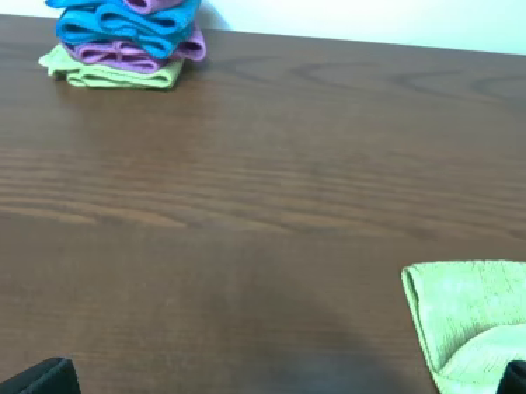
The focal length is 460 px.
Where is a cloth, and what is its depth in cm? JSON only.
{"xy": [94, 76], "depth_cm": 43.8}
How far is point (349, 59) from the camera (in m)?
0.545
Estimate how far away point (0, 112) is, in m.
0.403
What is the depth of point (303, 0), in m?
0.569
